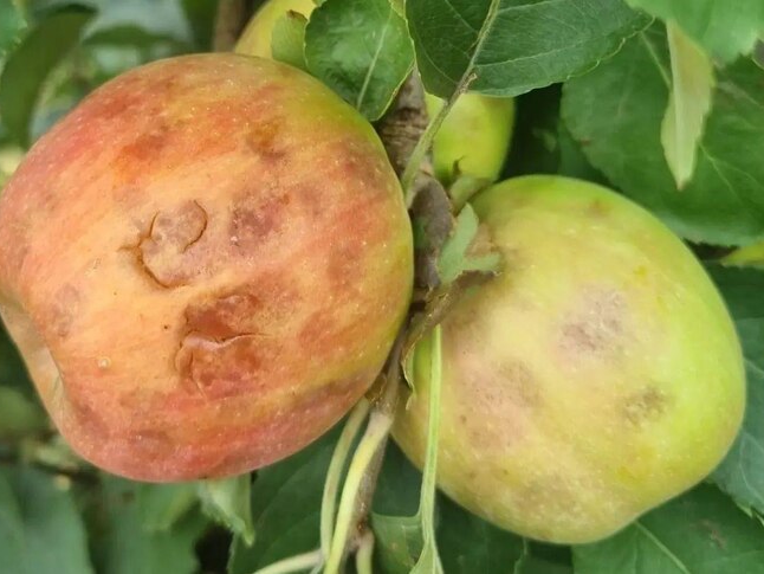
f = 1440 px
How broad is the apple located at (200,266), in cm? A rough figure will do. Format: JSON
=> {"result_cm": 7}
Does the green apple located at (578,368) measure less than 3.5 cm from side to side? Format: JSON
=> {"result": false}
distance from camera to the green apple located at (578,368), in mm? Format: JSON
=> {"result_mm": 244}
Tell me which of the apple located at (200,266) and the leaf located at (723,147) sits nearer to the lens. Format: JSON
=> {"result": "apple"}
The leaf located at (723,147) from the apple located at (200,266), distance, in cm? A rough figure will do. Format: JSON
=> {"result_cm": 11}
